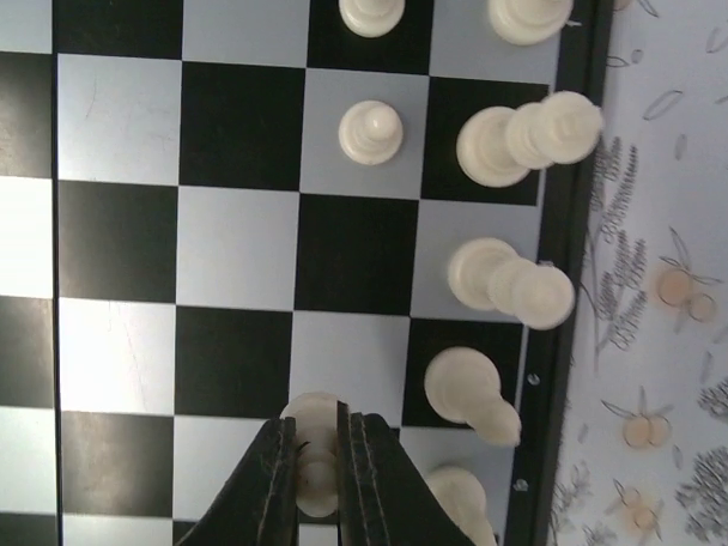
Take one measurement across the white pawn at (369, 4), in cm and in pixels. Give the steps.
Real size ≈ 1.6 cm
Opposite edges: (339, 4), (404, 4)
Size in the image = 404 − 339 = 65 px
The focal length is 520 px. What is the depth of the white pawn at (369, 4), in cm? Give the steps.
Distance from the camera = focal length × real size ÷ size in the image = 520 × 1.6 ÷ 65 = 12.8 cm
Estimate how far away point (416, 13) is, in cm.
13.0
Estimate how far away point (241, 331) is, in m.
0.139
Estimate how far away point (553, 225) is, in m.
0.137
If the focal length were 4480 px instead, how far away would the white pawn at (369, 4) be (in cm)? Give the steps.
Distance from the camera = focal length × real size ÷ size in the image = 4480 × 1.6 ÷ 65 = 110.3 cm
